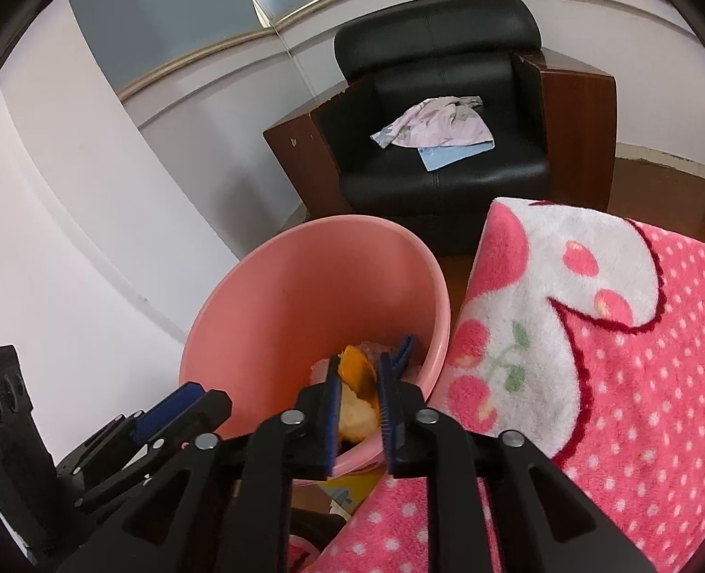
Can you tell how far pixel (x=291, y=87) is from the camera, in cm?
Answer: 114.3 centimetres
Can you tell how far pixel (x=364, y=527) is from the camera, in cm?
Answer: 10.8 centimetres
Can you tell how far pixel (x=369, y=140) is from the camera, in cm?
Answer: 77.0 centimetres
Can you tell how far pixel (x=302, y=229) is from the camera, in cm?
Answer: 26.5 centimetres
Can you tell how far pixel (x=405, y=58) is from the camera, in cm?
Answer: 78.8 centimetres
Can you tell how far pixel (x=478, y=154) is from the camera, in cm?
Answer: 55.1 centimetres
